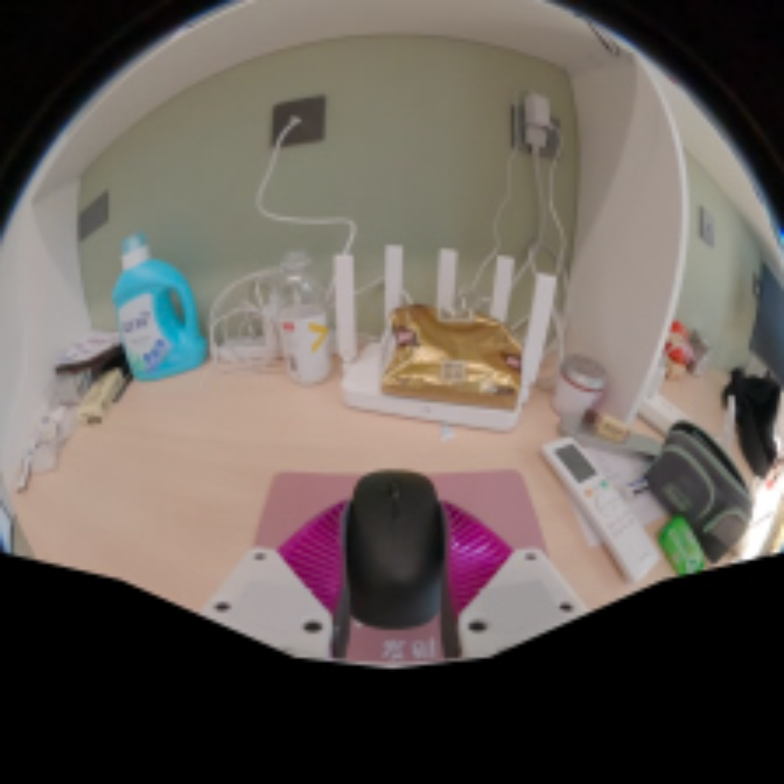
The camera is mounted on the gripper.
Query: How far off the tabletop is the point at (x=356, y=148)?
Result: 340 mm
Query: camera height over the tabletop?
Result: 249 mm
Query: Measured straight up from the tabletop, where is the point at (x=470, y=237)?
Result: 193 mm
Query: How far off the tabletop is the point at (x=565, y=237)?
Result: 220 mm
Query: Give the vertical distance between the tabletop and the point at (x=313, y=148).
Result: 348 mm
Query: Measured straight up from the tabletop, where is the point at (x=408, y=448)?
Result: 0 mm
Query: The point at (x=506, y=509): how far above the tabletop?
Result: 0 mm
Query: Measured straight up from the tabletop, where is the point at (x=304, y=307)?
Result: 116 mm
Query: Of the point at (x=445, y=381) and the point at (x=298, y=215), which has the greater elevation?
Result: The point at (x=298, y=215)
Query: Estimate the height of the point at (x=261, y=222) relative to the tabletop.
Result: 230 mm
